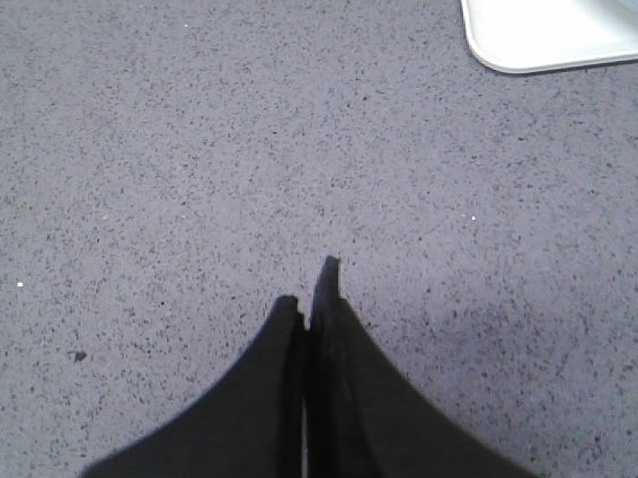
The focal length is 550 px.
Query: Camera distance of the point at (x=45, y=410), in cm? Number only.
Result: 34.1
Query: Based on this photo, what's the distance between the point at (x=377, y=53) and the point at (x=27, y=397), in cm? Number only.
Result: 32.4
Query: camera to the point at (x=555, y=230) distance pls
I need it in cm. Number only.
Result: 32.6
Query: Estimate the camera's range to the point at (x=226, y=347). I need it in cm. Number only.
Result: 33.6
Query: Work out how far the point at (x=377, y=53) is from the camera's viewpoint. I need it in cm. Number only.
Result: 39.7
